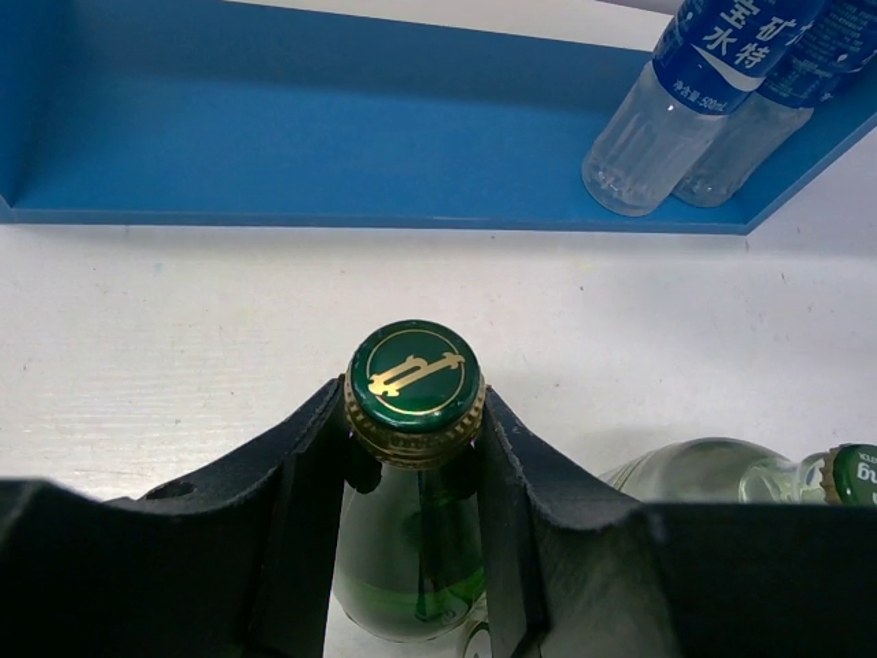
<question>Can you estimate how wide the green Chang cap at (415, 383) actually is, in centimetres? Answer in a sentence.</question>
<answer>The real-world width of the green Chang cap at (415, 383) is close to 3.1 centimetres.</answer>
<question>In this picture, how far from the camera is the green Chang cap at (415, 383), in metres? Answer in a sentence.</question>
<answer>The camera is separated from the green Chang cap at (415, 383) by 0.118 metres.</answer>
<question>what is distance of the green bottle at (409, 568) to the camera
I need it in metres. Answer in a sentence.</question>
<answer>The distance between the lens and the green bottle at (409, 568) is 0.148 metres.</answer>
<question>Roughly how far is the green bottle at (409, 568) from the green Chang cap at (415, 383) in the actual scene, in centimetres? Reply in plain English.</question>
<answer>Straight-line distance, the green bottle at (409, 568) to the green Chang cap at (415, 383): 6.2 centimetres.</answer>
